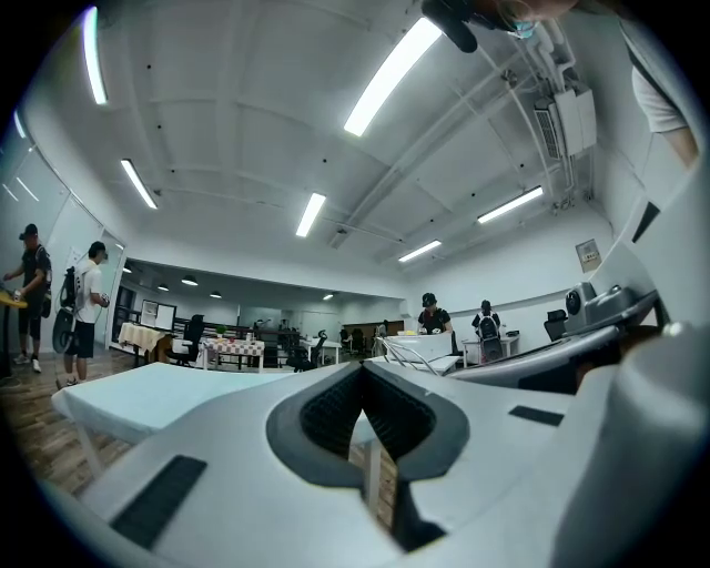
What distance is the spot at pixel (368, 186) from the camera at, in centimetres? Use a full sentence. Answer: The distance between the lens and the spot at pixel (368, 186) is 279.6 cm.
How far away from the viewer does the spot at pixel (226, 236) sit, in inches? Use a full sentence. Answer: In this image, the depth of the spot at pixel (226, 236) is roughly 127.1 in.
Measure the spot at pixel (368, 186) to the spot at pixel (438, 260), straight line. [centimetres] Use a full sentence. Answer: Measured in 3D, the distance from the spot at pixel (368, 186) to the spot at pixel (438, 260) is 308.5 cm.
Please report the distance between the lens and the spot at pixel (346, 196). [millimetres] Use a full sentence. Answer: The spot at pixel (346, 196) is at a depth of 3042 mm.
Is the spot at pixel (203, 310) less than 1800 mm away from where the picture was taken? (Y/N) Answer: N
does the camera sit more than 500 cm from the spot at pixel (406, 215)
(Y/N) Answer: N
